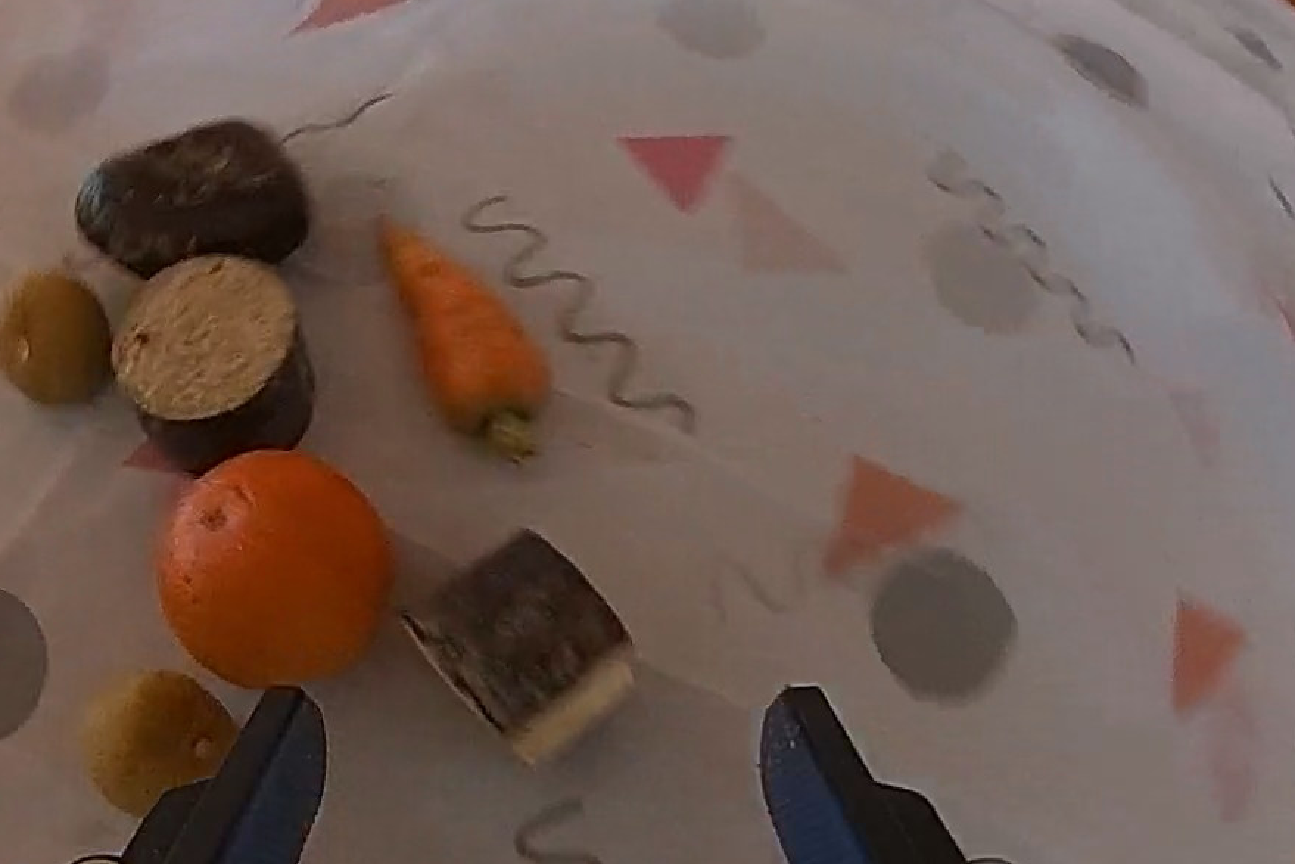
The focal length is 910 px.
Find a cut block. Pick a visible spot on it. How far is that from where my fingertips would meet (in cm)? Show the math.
Where the fingertips would meet: at (549, 709), depth ~ 12.9 cm
Cut block: at (525, 645), depth ~ 12.6 cm
Forward = object depth - fingertip depth = 12.6 - 12.9 = -0.3 cm
Right of the fingertips ~ -0.3 cm
Down from the fingertips ~ -1.1 cm
Total distance = sqrt(forward**2 + right**2 + down**2) = sqrt((-0.3)**2 + (-0.3)**2 + (-1.1)**2) = 1.2 cm
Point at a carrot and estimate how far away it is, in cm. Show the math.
Pixel: (466, 332)
Edges: (412, 345), (502, 300)
Apparent size = sqrt((502 - 412)**2 + (345 - 300)**2) = 101 px
True size ~ 1.9 cm
Depth = focal length * true size / apparent size = 910 * 1.9 / 101 = 17.1 cm
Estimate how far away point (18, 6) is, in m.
0.22
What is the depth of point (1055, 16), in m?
0.20
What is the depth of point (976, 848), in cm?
14.0
